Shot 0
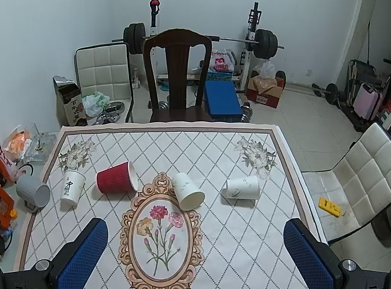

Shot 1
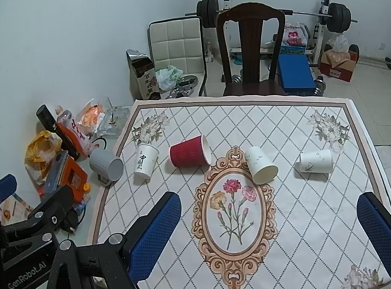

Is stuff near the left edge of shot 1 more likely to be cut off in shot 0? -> yes
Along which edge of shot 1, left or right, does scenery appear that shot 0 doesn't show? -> left
